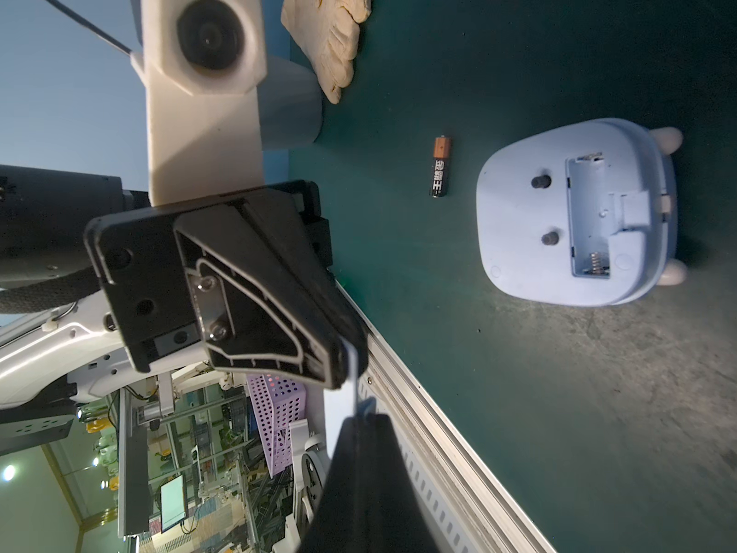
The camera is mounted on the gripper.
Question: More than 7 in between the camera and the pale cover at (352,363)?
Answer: No.

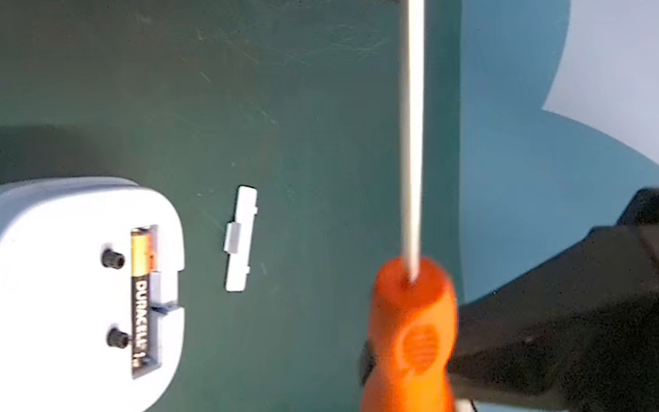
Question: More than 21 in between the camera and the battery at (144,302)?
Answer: No.

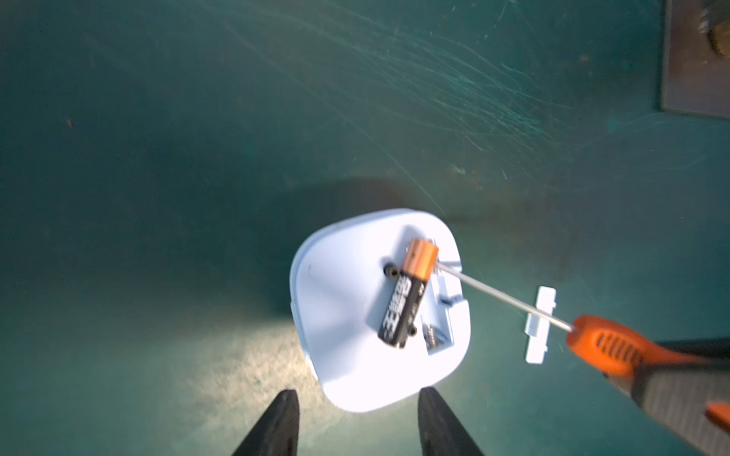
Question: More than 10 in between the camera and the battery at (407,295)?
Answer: No.

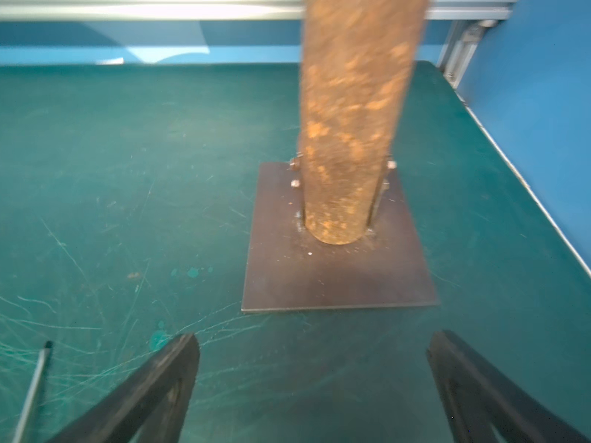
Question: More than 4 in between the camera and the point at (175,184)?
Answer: Yes.

